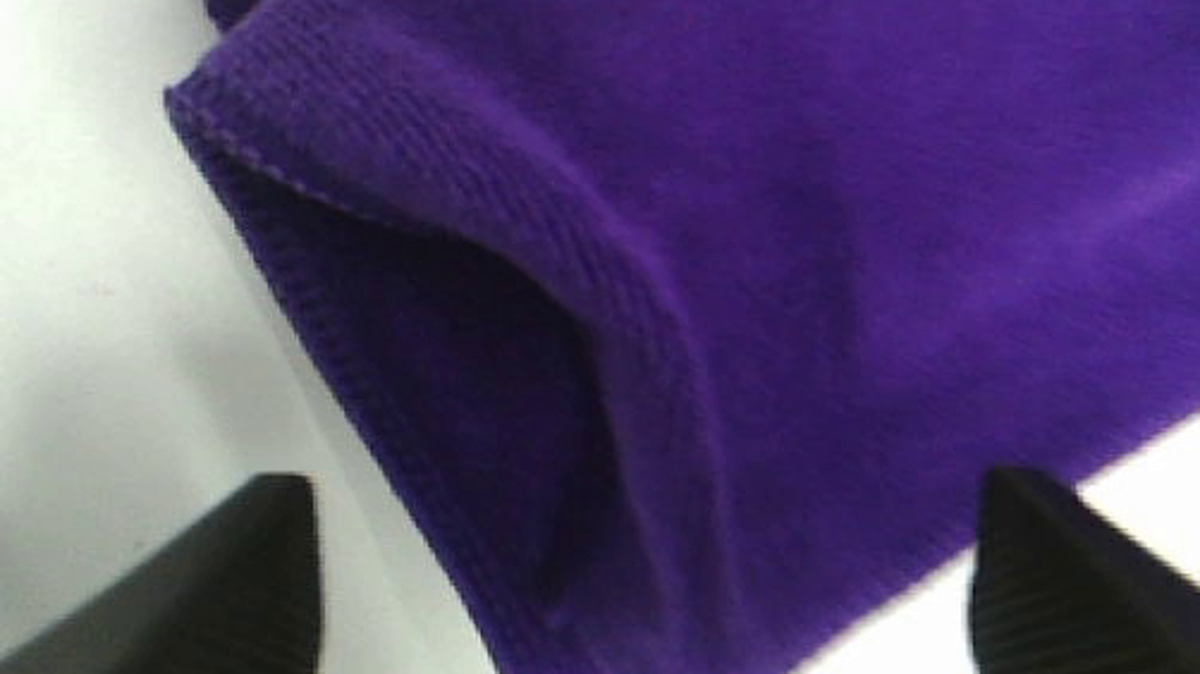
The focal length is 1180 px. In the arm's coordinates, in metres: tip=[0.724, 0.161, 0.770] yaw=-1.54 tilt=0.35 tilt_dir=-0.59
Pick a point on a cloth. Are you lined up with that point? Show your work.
Cloth: pixel (732, 137)
Where the gripper would land: (593, 478)
Gap right in the picture ≈ 0.017 m
Gap up in the picture ≈ 0.043 m
Picture right, in the arm's axes = (cos(yaw), sin(yaw)) = (cos(-1.54), sin(-1.54)) = (0.031, -1.000)
Picture up, in the arm's axes = (-sin(yaw), cos(yaw)) = (1.000, 0.031)
Move = gap right × picture right + gap up × picture up = 0.017 × (0.031, -1.000) + 0.043 × (1.000, 0.031) = (0.044, -0.016) m
Target = tip + move = (0.724, 0.161) + (0.044, -0.016) = (0.768, 0.145) m
Distance to move = √(0.044² + (-0.016)²) = 0.047 m
Lined up (within 0.02 m)? 0.047 ≥ 0.02, so no
